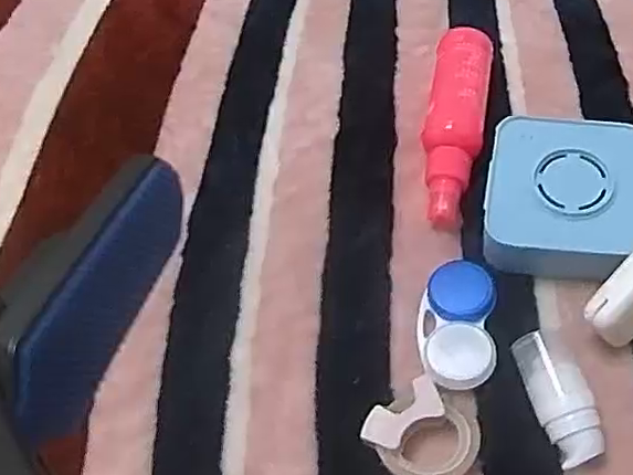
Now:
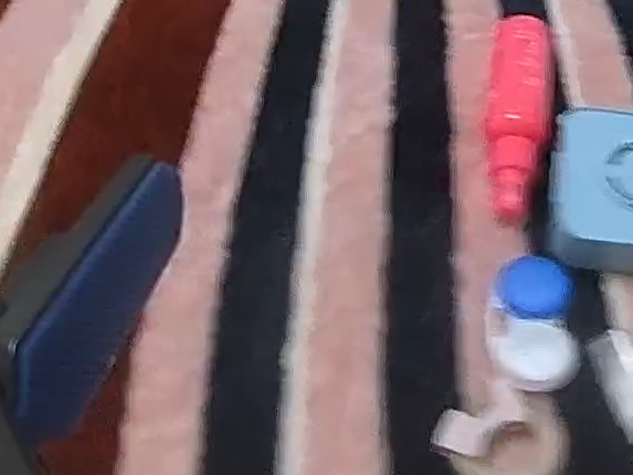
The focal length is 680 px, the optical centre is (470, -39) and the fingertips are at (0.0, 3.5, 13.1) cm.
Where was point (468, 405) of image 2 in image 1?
[395, 403]
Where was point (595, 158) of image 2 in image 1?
[527, 166]
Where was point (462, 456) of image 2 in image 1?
[387, 450]
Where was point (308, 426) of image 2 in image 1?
[249, 421]
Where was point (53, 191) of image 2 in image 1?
[34, 209]
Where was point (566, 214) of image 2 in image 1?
[492, 222]
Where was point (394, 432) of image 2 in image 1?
[324, 427]
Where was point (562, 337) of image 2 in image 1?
[486, 339]
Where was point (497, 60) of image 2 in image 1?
[438, 73]
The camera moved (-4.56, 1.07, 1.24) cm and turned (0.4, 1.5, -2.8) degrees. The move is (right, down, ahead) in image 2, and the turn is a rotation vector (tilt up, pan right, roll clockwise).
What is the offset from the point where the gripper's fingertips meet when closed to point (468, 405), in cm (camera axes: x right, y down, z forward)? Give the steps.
Match in image 1: (395, 403)
Lens distortion: too large to triangulate
Estimated depth ≈ 22.6 cm
Right of the camera ≈ -0.1 cm
Down from the camera ≈ 17.5 cm
From the fingertips = (right, down, depth) - fingertips = (-0.1, 17.5, 22.6) - (0.0, 3.5, 13.1) = (-0.1, 14.0, 9.5) cm
Would the fingertips close on that exact spot? no
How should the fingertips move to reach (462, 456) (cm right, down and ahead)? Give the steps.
Match in image 1: (387, 450)
Lens distortion: too large to triangulate
Estimated depth ≈ 20.2 cm
Right of the camera ≈ -0.3 cm
Down from the camera ≈ 18.3 cm
From the fingertips = (right, down, depth) - fingertips = (-0.3, 18.3, 20.2) - (0.0, 3.5, 13.1) = (-0.3, 14.8, 7.1) cm
Would the fingertips close on that exact spot? no
